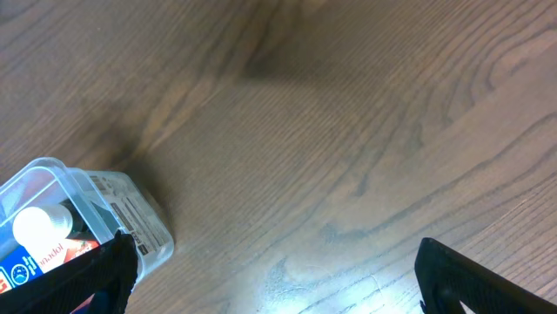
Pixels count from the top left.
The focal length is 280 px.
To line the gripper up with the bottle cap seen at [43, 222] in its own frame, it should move 165 mm left and 55 mm down.
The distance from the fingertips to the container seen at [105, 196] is 213 mm.
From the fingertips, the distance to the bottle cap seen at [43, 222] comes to 195 mm.
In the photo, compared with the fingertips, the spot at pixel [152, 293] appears lower.
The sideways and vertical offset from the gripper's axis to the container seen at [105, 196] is 150 mm left and 64 mm down.
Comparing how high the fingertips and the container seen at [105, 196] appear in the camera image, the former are lower.
